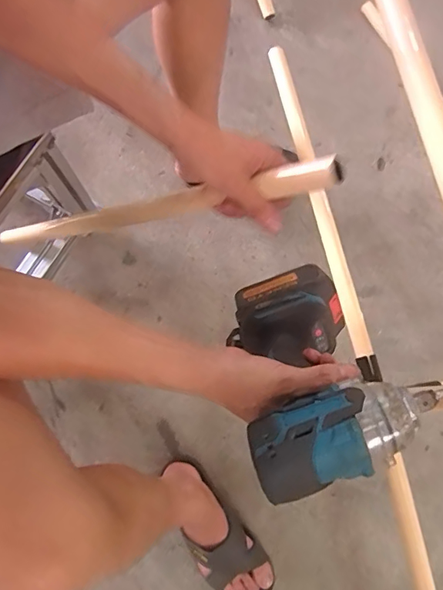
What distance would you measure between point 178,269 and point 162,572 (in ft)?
1.668

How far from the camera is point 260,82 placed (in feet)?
3.179

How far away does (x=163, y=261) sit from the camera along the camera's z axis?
894 millimetres

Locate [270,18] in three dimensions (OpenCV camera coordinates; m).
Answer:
(0.108, -0.609, 0.994)

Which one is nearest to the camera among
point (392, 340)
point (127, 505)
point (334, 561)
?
point (127, 505)

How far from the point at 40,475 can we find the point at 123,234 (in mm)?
599

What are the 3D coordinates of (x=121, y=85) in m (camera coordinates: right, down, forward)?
(-0.087, -0.184, 0.405)

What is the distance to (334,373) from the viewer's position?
0.388 metres

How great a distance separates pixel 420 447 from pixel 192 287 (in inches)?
19.88

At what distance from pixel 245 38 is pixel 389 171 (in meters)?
0.423

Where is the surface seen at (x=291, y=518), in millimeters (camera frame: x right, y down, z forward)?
(117, 369, 787)

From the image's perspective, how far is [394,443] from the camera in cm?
34.4

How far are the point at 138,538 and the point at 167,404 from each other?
362 mm

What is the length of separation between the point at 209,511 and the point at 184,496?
0.209ft

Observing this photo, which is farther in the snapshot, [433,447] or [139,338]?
[433,447]

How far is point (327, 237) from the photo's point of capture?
741mm

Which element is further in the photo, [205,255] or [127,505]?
[205,255]

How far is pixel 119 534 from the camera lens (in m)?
0.438

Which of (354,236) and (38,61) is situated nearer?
(38,61)

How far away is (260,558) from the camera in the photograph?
76.4 centimetres

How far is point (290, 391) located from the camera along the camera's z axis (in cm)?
38.6

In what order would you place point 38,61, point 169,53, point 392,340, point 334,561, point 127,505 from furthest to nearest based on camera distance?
point 392,340
point 334,561
point 169,53
point 127,505
point 38,61

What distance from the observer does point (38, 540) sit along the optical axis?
339 millimetres
